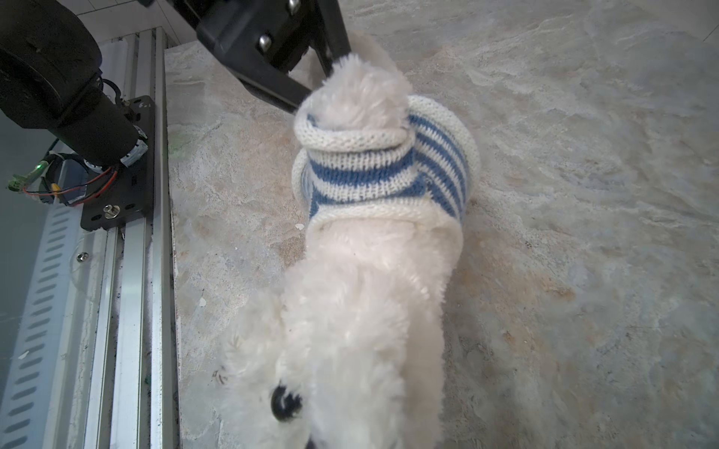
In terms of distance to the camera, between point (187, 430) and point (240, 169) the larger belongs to point (240, 169).
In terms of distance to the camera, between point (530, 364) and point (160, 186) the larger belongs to point (160, 186).
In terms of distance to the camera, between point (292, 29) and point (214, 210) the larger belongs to point (214, 210).
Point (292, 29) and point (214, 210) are two hundred one millimetres apart.
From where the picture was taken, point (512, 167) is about two hundred seventy millimetres away.
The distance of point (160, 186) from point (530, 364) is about four hundred three millimetres.
